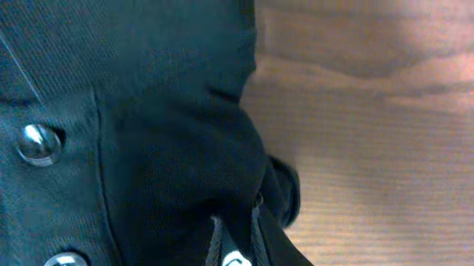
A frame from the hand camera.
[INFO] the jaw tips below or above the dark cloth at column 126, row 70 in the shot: below
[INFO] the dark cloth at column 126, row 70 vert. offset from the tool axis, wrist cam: 2.1 inches up
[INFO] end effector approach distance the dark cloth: 1.1 inches
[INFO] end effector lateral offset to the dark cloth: 1.7 inches left
